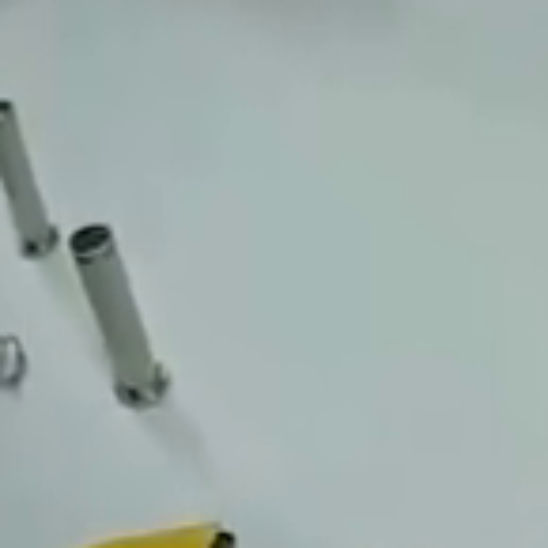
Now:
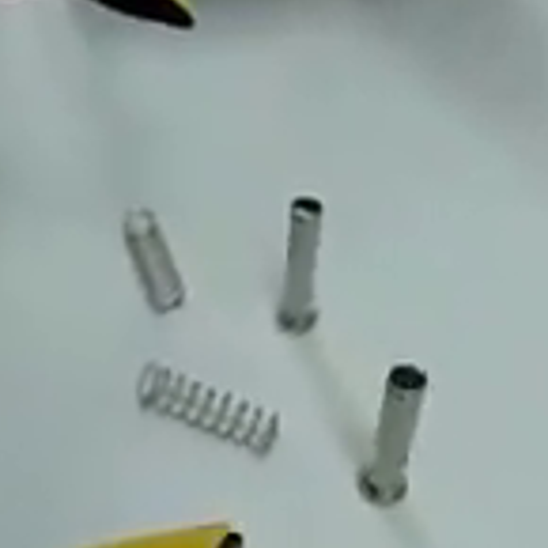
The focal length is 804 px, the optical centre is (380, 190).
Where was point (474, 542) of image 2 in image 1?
[256, 420]
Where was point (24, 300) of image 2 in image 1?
out of view
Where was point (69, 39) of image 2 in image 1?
out of view
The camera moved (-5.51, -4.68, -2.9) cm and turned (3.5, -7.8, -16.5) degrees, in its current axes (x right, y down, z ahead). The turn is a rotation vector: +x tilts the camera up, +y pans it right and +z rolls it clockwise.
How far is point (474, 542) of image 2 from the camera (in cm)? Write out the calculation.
Same point in image 1: (256, 420)
Lens distortion: too large to triangulate
Depth by eye: about 24.5 cm
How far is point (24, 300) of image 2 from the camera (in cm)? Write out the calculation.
Same point in image 1: out of view, so can't triangulate
Depth by eye: about 30.6 cm
